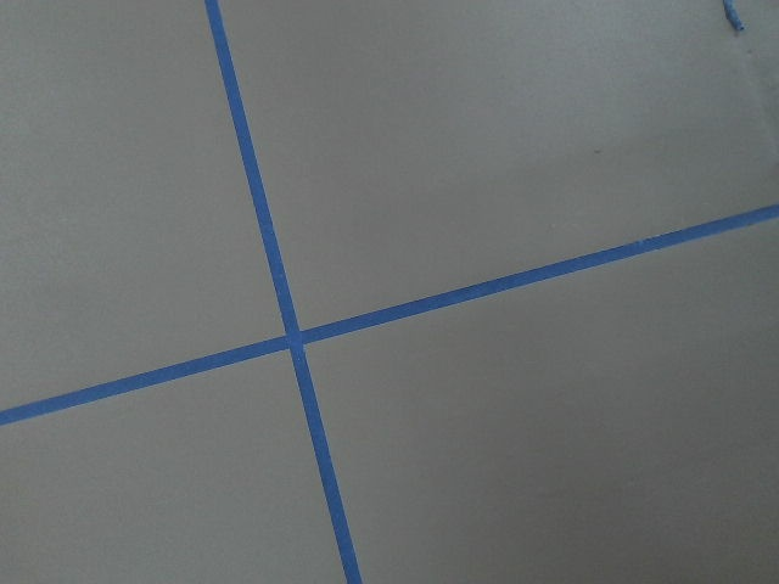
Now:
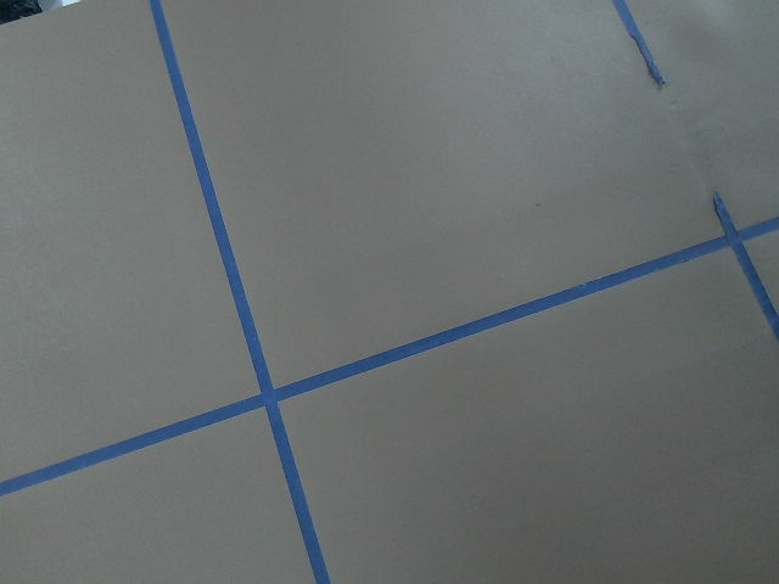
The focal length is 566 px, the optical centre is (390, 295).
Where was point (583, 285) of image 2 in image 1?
[640, 242]
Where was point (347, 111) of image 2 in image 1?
[395, 32]
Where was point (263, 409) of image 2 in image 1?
[287, 351]
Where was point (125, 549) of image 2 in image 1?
[132, 490]
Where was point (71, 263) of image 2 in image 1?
[82, 179]
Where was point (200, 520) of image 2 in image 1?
[214, 464]
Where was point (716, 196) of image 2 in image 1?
out of view
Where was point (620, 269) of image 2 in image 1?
[680, 227]
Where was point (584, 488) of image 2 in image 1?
[625, 456]
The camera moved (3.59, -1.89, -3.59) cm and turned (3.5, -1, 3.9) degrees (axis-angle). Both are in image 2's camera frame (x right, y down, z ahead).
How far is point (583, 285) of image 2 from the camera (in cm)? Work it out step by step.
In image 1: (640, 242)
Lens distortion: small
Corrected for the turn = (640, 242) rotated by (-3.5, 1, -3.9) degrees = (648, 259)
Parallax in x = 648 - 583 = 65 px
Pixels from centre = 648 - 390 = 258 px
Depth = (focal length * move right - pixels from centre * move ahead) / parallax = (566 * 3.59 - 258 * (-3.59)) / 65 = (2031.94 - (-926.22)) / 65 = 2958.16 / 65 = 45.5 cm
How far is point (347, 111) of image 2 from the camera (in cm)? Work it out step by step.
In image 1: (395, 32)
Lens distortion: small
Corrected for the turn = (395, 32) rotated by (-3.5, 1, -3.9) degrees = (388, 73)
Parallax in x = 388 - 347 = 41 px
Pixels from centre = 388 - 390 = -2 px
Depth = (focal length * move right - pixels from centre * move ahead) / parallax = (566 * 3.59 - (-2) * (-3.59)) / 41 = (2031.94 - 7.18) / 41 = 2024.76 / 41 = 49.4 cm
